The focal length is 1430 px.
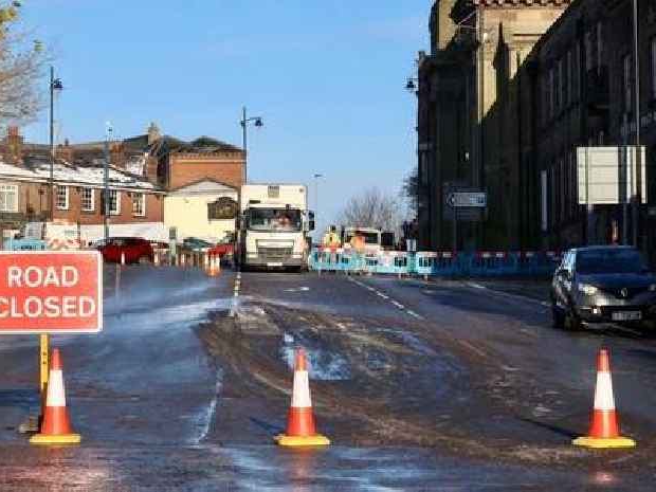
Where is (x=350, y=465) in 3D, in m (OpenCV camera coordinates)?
(0.19, 1.80, 11.76)

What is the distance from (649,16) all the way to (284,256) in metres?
15.6

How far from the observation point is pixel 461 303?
119 feet

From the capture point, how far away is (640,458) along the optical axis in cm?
1213

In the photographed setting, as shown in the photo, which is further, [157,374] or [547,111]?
[547,111]

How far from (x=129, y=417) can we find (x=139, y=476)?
4383 mm

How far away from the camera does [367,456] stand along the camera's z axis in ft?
40.4

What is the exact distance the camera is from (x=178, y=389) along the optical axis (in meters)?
17.9

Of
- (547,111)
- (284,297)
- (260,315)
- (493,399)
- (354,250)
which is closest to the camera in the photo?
(493,399)

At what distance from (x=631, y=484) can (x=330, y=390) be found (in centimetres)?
745

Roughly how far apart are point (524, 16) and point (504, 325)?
175ft

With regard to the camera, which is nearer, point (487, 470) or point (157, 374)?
point (487, 470)

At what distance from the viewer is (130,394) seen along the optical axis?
17557mm

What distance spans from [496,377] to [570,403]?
2.87m

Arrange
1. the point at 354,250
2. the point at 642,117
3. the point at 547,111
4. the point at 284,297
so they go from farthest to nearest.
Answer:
the point at 547,111
the point at 354,250
the point at 642,117
the point at 284,297

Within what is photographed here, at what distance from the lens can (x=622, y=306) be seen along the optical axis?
26.8 meters

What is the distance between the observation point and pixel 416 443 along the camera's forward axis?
13.3 meters

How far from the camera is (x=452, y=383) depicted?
18.6 meters

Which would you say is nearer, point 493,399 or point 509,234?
point 493,399

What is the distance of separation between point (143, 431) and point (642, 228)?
122 feet

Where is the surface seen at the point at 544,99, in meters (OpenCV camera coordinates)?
(11.01, -7.43, 72.79)

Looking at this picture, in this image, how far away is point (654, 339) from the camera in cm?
2601

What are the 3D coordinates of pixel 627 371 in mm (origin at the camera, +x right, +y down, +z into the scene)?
(4193, 1760, 20007)
